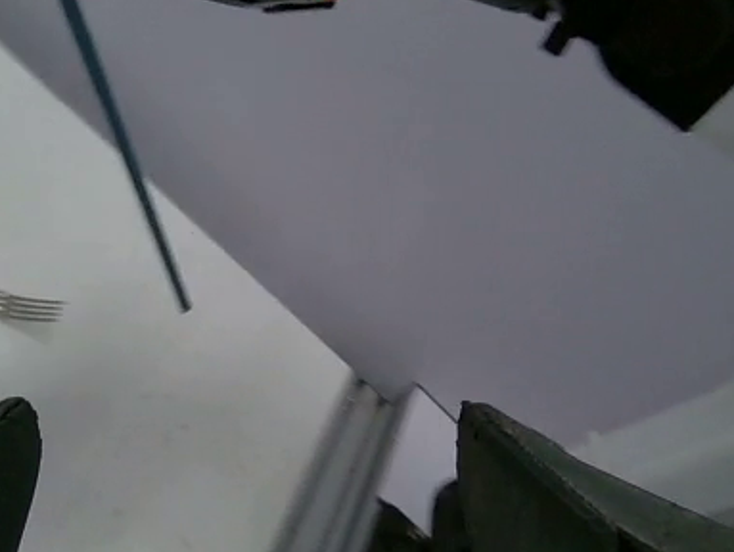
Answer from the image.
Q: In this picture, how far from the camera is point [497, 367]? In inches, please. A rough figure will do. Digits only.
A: 32
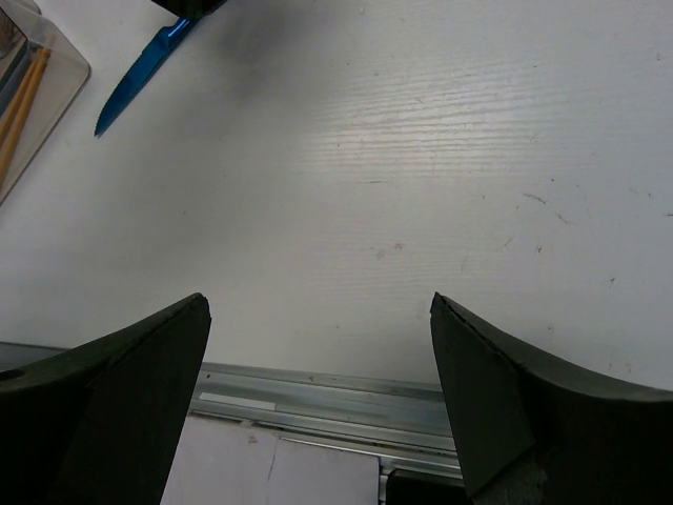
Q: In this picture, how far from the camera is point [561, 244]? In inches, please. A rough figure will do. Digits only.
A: 11
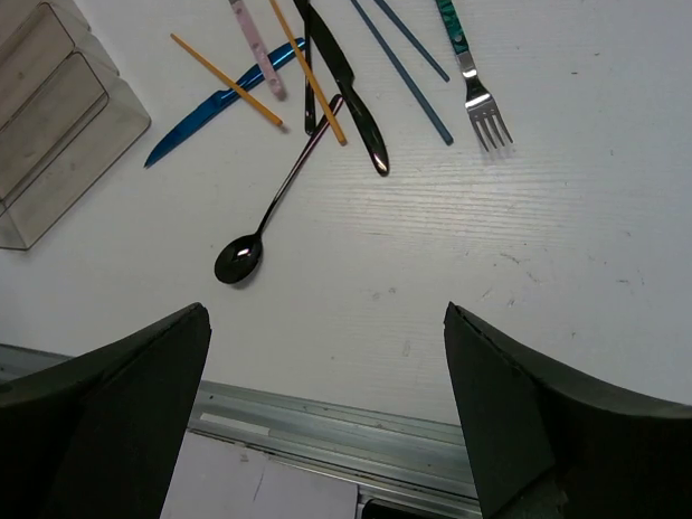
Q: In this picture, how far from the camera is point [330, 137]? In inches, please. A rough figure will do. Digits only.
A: 16
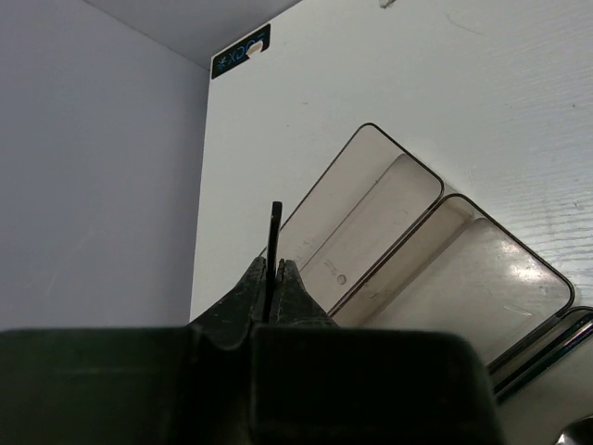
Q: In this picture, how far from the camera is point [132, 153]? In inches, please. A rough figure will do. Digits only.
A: 18
